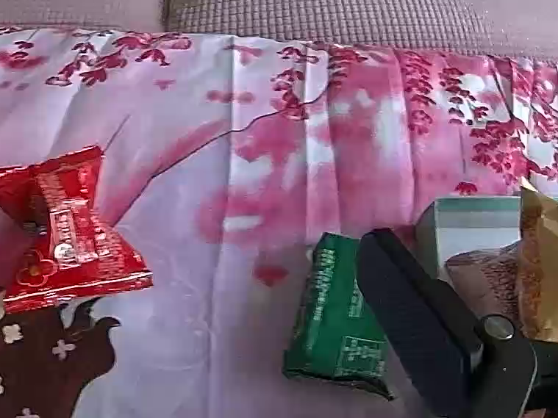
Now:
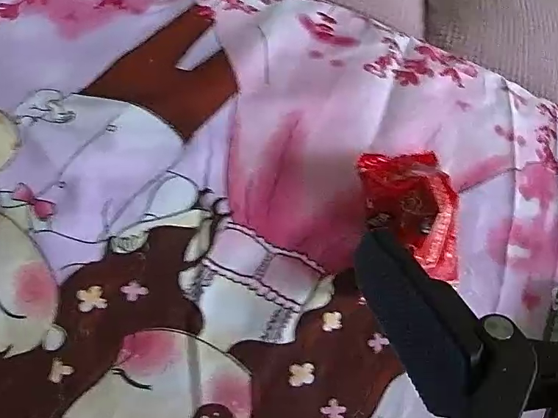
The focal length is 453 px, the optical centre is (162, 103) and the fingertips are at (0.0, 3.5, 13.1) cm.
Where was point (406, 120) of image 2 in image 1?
[89, 120]
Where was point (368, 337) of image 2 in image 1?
[52, 345]
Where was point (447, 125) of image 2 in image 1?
[139, 110]
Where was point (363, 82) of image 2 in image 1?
[42, 97]
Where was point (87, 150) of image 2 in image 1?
out of view
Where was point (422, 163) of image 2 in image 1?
[64, 163]
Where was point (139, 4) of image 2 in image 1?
out of view
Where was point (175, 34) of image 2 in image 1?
out of view
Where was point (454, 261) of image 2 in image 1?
[122, 254]
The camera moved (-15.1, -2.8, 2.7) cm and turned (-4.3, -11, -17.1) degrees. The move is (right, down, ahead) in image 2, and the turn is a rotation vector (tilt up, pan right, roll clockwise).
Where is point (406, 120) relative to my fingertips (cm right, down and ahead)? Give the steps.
Same point in image 1: (89, 120)
Lens distortion: too large to triangulate
Estimated depth ≈ 26.8 cm
Right of the camera ≈ 16.1 cm
Down from the camera ≈ 1.1 cm
Offset = (right, down, depth) − fingertips = (16.1, 1.1, 26.8) − (0.0, 3.5, 13.1) = (16.1, -2.4, 13.7) cm
Between the fingers? no
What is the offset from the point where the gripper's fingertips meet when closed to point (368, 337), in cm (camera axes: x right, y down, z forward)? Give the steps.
Same point in image 1: (52, 345)
Lens distortion: too large to triangulate
Estimated depth ≈ 18.8 cm
Right of the camera ≈ 10.3 cm
Down from the camera ≈ 11.8 cm
Offset = (right, down, depth) − fingertips = (10.3, 11.8, 18.8) − (0.0, 3.5, 13.1) = (10.3, 8.3, 5.7) cm
Between the fingers? no
